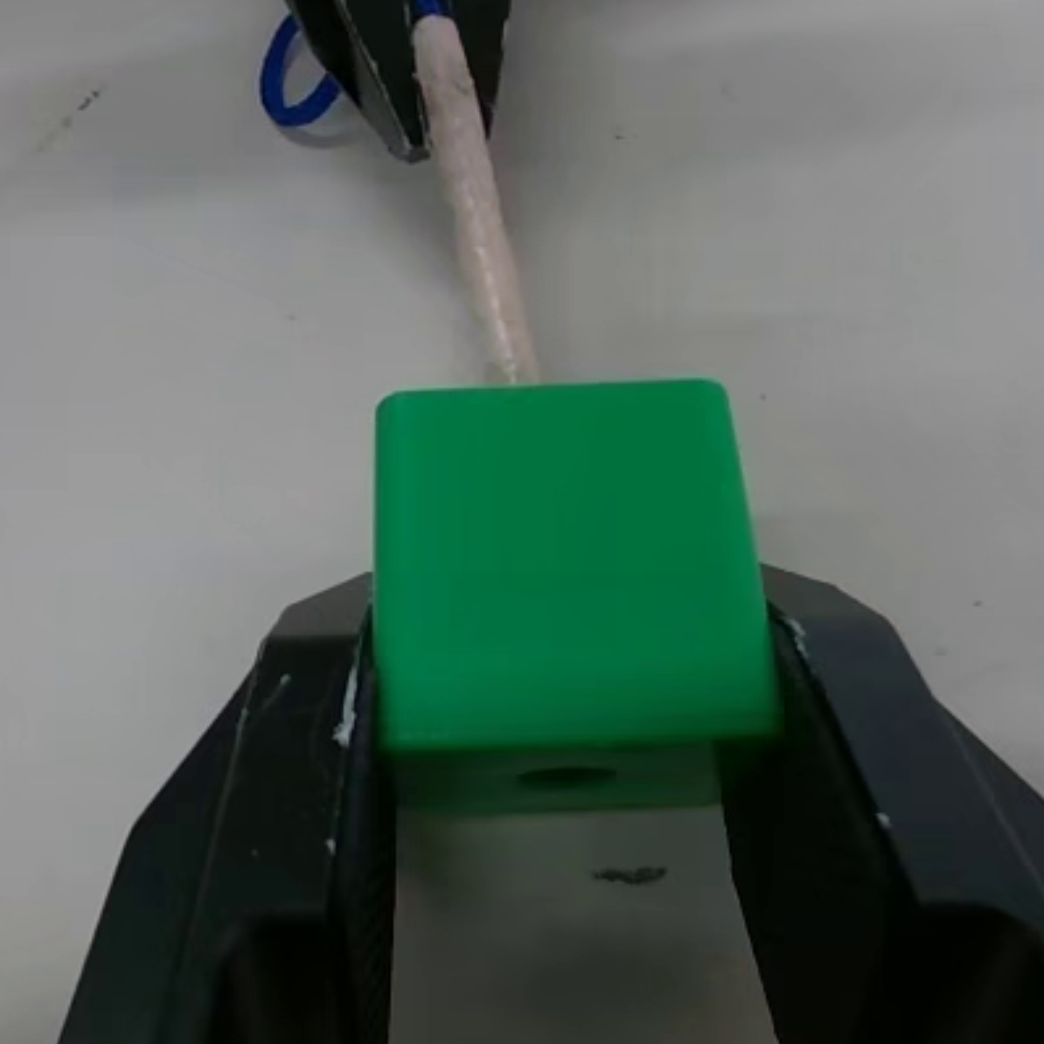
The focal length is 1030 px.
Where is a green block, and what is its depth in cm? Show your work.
Position in the image: (573, 654)
Endpoints: (376, 604), (759, 589)
Size in pixels = √((759 - 376)² + (604 - 589)²) = 383 px
Physical size ≈ 2.7 cm
Depth = focal length · physical size / size in pixels = 1030 · 2.7 / 383 = 7.3 cm
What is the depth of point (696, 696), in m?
0.069
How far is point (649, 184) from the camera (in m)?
0.124
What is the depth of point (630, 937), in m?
0.083
